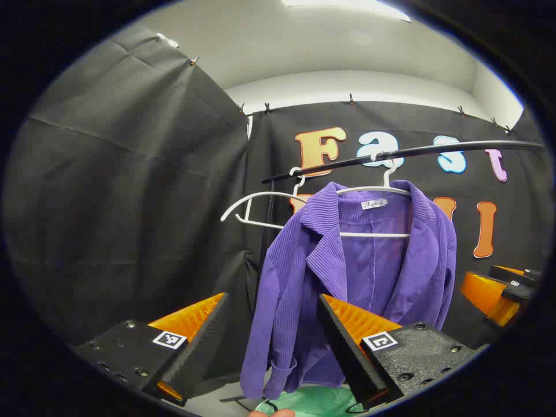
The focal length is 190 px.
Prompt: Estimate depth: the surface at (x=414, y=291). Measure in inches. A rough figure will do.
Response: It's 9 in away.

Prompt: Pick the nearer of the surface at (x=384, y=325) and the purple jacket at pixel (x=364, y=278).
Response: Pretty sure it's the surface at (x=384, y=325).

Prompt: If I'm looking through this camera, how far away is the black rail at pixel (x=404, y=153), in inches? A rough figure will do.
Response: About 11 in.

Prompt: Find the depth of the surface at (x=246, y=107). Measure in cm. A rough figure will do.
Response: It's roughly 115 cm from the lens.

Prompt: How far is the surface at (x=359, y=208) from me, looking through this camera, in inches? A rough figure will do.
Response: 13 in.

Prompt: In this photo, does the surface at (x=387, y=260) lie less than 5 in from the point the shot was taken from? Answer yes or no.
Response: No

